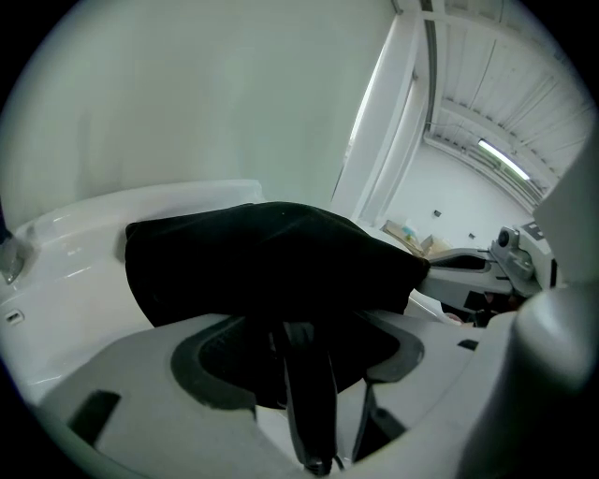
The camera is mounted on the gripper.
Query: Guess how far the spot at pixel 206,161 is from the lens. Tell me briefly.
Result: The spot at pixel 206,161 sits about 12.5 in away.
Query: Tell me the distance between the camera and the spot at pixel 326,207. Tell me briefly.
Result: Depth: 40.1 in.
Query: how far is the spot at pixel 357,153 from the spot at pixel 395,154 in real life
Tell me briefly.
Result: 43.1 in
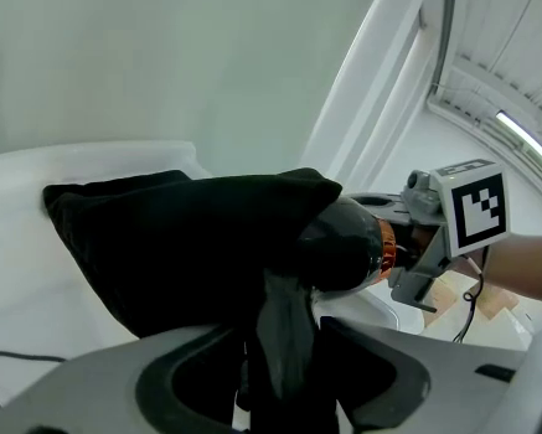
Query: Guess how far the spot at pixel 351,304 is from the lens. Tell me briefly.
Result: The spot at pixel 351,304 sits about 8.5 in away.
Query: Tell me the distance between the camera and the spot at pixel 364,313. Tell me briefly.
Result: Depth: 8.2 in.
Query: how far is the spot at pixel 408,153 from the spot at pixel 453,195 in real life
Tell me briefly.
Result: 127.1 in
